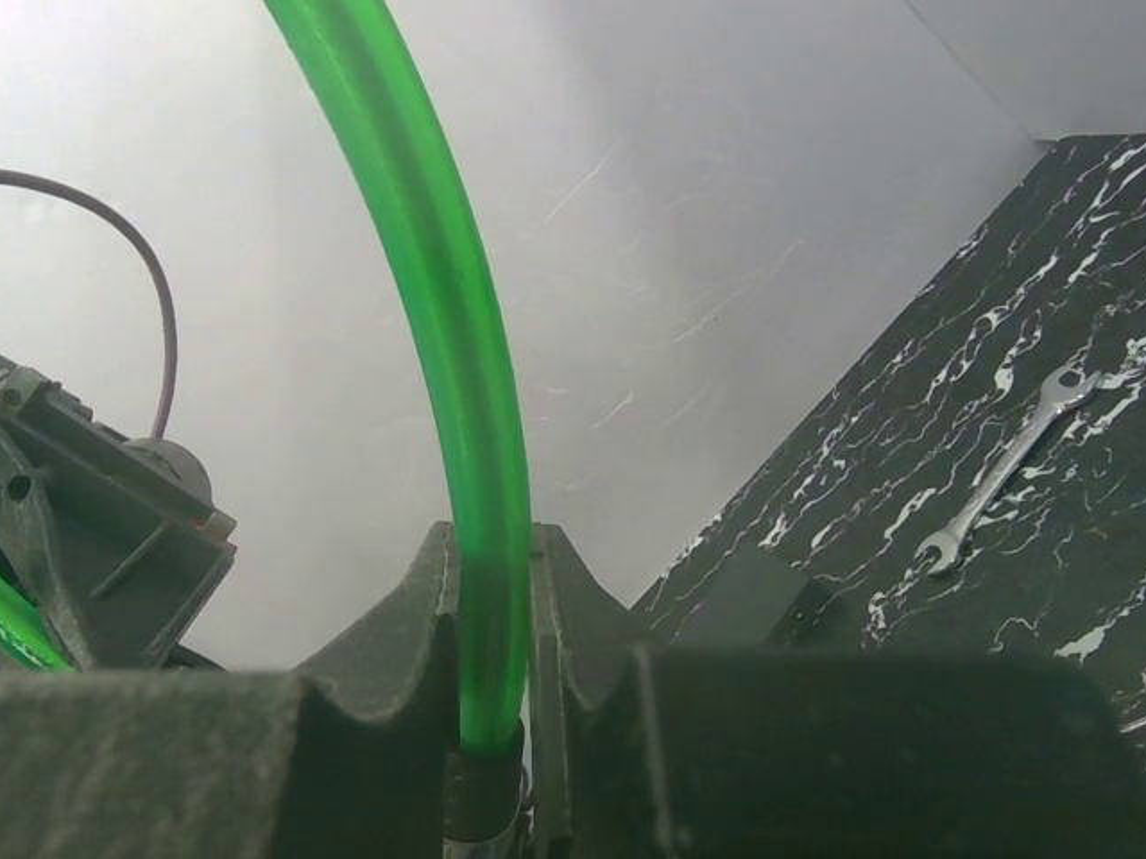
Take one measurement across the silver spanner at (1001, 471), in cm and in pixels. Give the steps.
Real span ≈ 16.6 cm
Edges: (936, 554), (1080, 372)
Span in pixels = √((1080 - 936)² + (554 - 372)²) = 232 px
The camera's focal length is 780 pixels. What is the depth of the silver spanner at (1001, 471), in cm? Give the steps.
Depth = focal length · real span / span in pixels = 780 · 16.6 / 232 = 55.8 cm
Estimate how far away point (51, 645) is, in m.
0.213
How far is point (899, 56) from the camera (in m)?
0.735
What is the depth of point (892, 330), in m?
0.759
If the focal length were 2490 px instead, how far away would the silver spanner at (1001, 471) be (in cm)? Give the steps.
Depth = focal length · real span / span in pixels = 2490 · 16.6 / 232 = 178.2 cm
